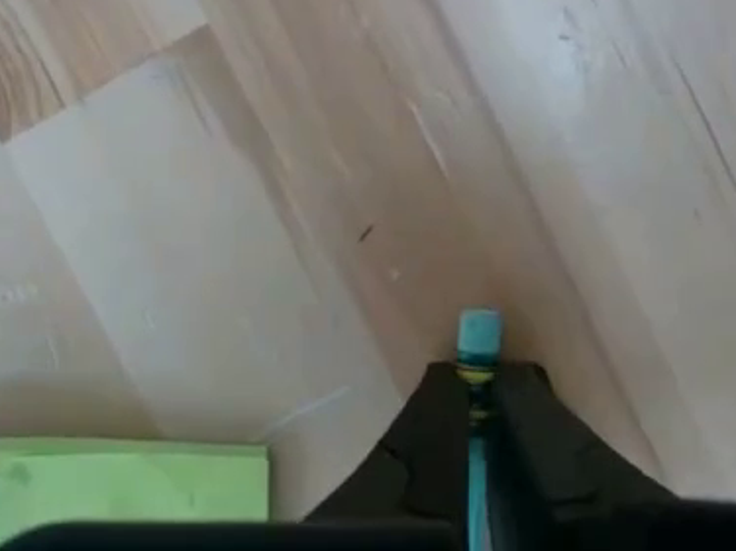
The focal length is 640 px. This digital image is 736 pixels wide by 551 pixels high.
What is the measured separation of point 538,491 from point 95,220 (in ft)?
0.282

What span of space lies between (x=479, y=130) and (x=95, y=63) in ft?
0.214

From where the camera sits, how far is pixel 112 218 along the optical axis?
0.364 feet

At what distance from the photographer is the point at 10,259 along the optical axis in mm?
113

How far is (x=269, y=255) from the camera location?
0.109 meters

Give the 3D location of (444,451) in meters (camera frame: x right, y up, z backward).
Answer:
(0.009, -0.020, -0.072)

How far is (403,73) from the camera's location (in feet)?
0.343

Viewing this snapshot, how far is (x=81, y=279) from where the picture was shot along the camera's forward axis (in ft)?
0.370

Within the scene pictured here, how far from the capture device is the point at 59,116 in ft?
0.361

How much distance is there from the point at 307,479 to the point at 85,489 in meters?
0.038

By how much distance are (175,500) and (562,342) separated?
0.072 meters

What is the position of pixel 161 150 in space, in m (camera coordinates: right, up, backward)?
(-0.035, 0.021, -0.109)

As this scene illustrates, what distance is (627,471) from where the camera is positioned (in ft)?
0.220

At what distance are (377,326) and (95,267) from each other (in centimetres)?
5.0

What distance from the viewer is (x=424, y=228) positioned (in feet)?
0.350

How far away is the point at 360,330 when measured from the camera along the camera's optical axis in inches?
4.30

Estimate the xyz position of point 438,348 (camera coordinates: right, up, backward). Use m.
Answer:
(0.012, -0.012, -0.108)

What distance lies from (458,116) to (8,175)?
0.255ft
